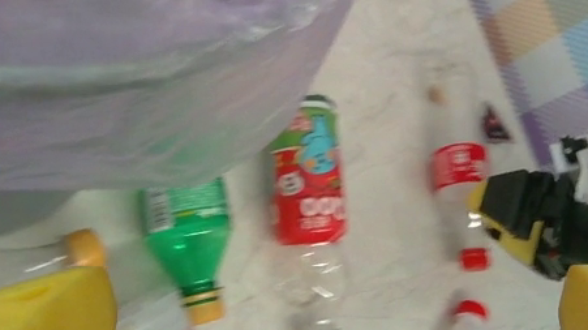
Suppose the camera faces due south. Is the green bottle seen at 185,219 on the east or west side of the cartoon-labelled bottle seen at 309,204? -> East
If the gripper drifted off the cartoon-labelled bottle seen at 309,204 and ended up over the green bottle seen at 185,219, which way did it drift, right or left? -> Left
